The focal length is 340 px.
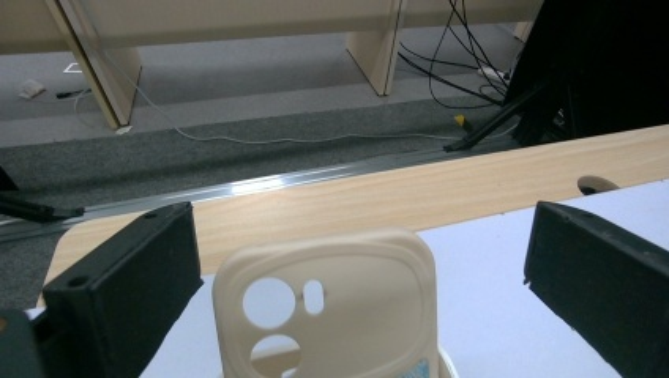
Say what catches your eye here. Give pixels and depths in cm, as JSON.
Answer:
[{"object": "beige phone case", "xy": [327, 312], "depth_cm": 12.5}]

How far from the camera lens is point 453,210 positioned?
0.35 m

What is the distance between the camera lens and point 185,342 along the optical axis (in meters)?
0.24

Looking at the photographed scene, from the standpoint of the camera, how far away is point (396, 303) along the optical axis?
0.419 feet

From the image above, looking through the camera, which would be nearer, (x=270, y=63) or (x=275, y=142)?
(x=275, y=142)

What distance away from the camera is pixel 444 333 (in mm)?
246

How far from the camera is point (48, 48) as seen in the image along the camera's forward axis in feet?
3.89

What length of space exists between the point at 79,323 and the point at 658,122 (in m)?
1.39

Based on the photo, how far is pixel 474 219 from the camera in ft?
1.05

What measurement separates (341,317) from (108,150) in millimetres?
1541

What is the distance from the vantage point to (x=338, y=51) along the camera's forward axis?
6.700ft

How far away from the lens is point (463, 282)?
0.28 metres

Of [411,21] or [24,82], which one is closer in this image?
[411,21]

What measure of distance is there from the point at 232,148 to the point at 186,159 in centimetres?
18.1

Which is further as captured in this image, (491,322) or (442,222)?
(442,222)

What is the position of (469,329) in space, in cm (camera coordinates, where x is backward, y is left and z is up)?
(-24.8, -9.9, -10.3)

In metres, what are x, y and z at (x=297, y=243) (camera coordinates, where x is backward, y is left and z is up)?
(-0.121, 0.013, -0.019)

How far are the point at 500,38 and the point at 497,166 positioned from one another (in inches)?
86.59
